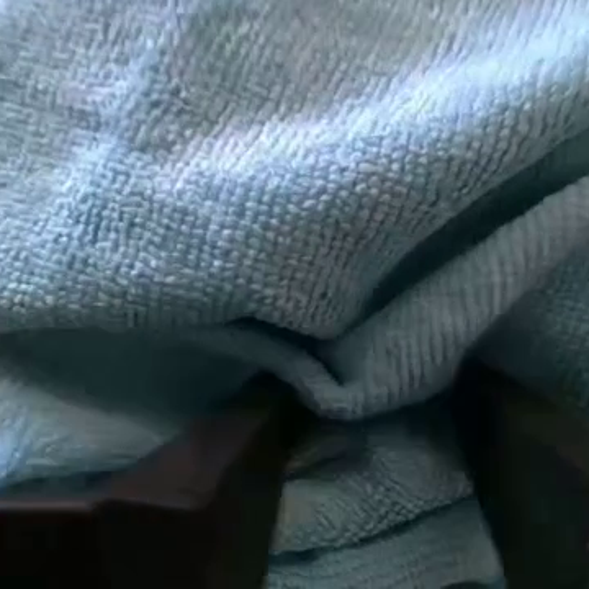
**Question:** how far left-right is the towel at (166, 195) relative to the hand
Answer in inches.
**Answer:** Left: 1.4 inches

